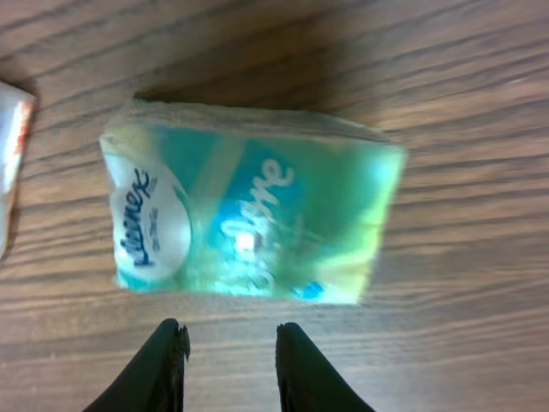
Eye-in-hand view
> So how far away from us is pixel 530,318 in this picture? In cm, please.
Approximately 15 centimetres.
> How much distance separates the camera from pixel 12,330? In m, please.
Looks like 0.15 metres.
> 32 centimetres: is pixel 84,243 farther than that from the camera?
no
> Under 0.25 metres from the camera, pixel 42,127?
yes
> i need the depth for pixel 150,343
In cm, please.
8 centimetres, roughly.
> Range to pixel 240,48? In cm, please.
10 centimetres.
